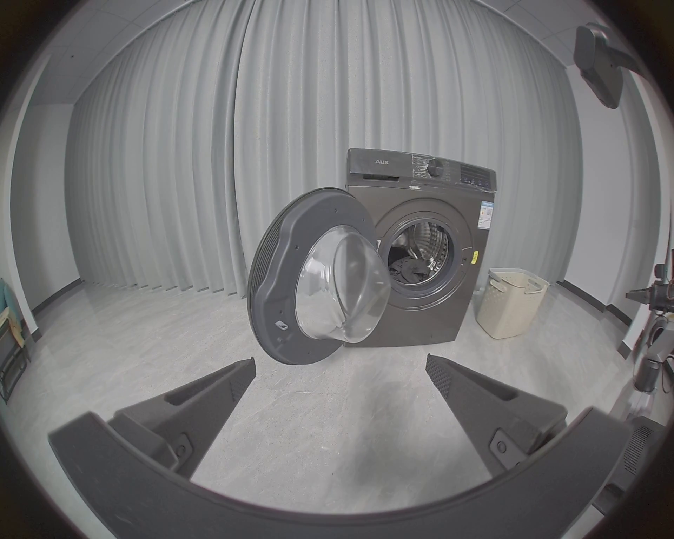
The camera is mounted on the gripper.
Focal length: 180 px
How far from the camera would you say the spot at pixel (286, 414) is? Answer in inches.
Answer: Approximately 20.7 inches.
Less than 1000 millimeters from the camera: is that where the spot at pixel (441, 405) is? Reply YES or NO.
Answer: YES
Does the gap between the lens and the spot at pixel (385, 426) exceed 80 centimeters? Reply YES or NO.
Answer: NO
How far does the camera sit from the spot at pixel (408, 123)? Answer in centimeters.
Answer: Around 88.0 centimeters.
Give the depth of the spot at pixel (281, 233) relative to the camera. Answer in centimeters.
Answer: Around 30.6 centimeters.
